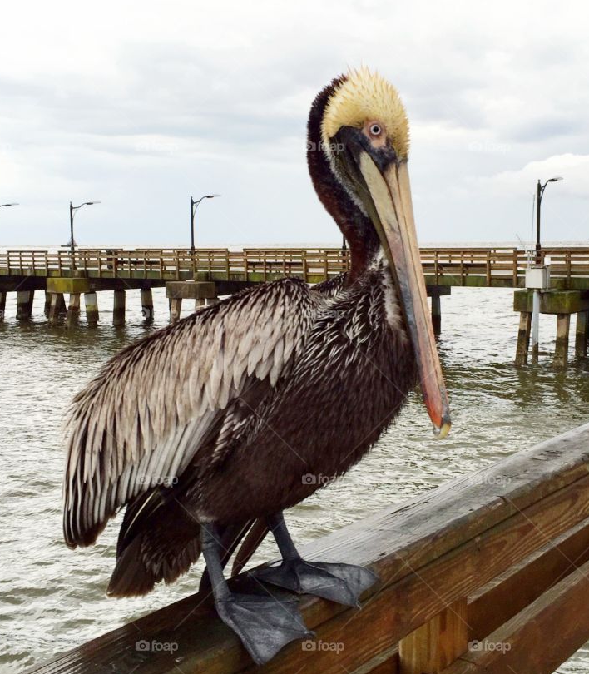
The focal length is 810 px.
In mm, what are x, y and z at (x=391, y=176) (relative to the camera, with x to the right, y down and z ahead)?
(221, -365, 1861)

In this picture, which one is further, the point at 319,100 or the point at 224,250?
the point at 224,250

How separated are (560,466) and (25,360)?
77.7ft

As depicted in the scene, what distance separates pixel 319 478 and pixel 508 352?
78.6ft

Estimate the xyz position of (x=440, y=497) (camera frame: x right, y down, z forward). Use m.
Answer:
(0.37, 0.41, 2.05)

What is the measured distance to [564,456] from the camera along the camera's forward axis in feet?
7.41

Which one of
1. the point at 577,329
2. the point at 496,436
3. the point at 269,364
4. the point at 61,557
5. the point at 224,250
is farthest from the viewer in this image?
the point at 224,250

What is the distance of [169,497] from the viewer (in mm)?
1864

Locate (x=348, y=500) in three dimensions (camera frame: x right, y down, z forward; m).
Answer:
(0.69, 2.11, 10.45)

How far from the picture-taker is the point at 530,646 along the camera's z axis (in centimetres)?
201

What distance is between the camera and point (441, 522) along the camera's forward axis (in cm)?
184

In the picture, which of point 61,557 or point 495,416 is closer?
point 61,557

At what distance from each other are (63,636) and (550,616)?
5911 millimetres

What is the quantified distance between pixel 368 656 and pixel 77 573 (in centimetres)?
745

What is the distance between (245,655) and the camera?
1338 mm

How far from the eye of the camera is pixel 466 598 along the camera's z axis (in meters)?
1.83

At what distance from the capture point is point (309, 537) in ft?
30.2

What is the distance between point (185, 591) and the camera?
25.3 feet

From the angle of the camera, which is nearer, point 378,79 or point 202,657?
point 202,657

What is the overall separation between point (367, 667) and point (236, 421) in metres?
0.62

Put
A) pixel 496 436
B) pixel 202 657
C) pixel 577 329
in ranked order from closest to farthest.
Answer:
pixel 202 657, pixel 496 436, pixel 577 329

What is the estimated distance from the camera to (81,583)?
8.15 m

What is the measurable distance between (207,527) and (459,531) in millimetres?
570
